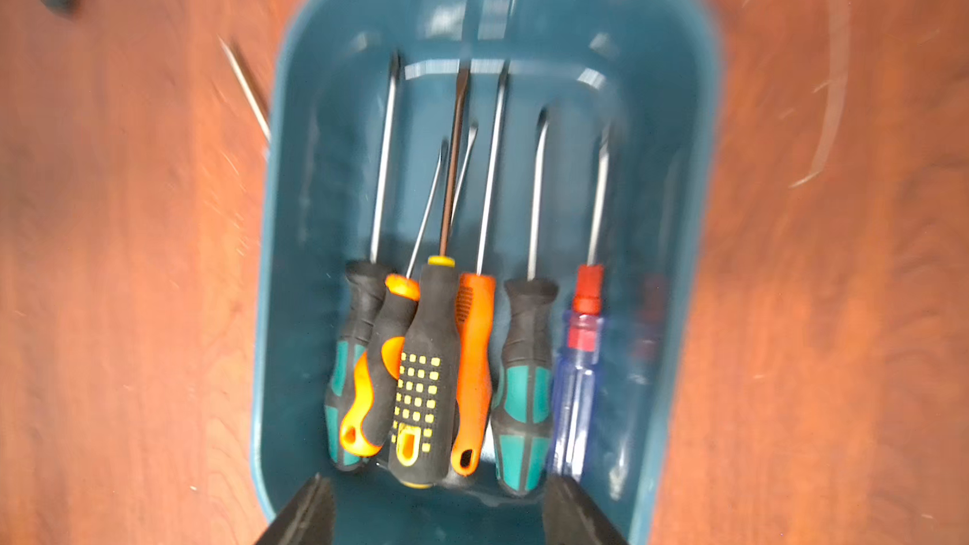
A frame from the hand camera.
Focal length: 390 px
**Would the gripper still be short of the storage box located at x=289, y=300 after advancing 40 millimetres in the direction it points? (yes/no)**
yes

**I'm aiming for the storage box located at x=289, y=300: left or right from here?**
left

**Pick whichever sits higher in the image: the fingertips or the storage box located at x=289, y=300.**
the storage box located at x=289, y=300

